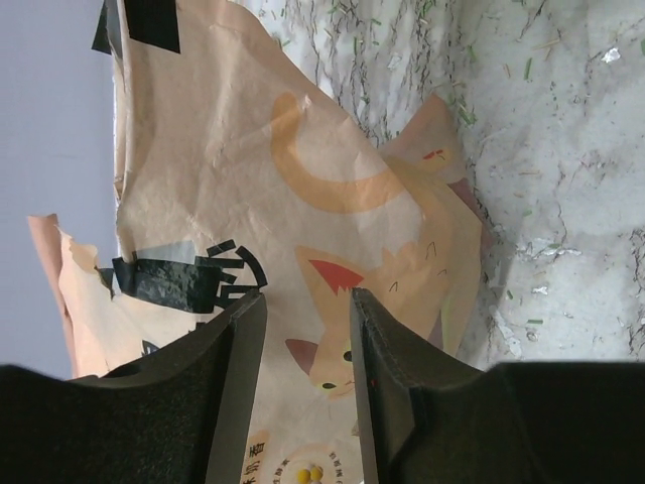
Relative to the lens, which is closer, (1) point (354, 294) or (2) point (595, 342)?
(1) point (354, 294)

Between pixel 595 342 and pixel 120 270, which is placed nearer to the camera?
pixel 120 270

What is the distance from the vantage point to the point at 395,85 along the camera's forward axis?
267 mm

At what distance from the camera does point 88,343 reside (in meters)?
0.186

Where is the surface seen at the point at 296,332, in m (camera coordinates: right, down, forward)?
(-0.012, 0.033, 0.156)

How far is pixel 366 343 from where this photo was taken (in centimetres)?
9.7

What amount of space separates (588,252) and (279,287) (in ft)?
0.563

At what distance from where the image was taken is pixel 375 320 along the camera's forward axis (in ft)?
0.347

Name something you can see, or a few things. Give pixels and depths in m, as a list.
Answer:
- bag [302,202]: 0.149 m

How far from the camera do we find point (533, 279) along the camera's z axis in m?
0.232

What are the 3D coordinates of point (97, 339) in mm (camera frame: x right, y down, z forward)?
(-103, 41, 176)

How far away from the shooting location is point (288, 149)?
0.148 metres

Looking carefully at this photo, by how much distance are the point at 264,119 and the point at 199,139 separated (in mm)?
25

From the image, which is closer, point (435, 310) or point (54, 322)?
point (435, 310)

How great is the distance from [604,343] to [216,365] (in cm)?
22.1

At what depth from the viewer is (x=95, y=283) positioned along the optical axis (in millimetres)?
164

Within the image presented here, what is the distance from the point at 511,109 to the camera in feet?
0.733

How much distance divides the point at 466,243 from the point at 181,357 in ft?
0.506
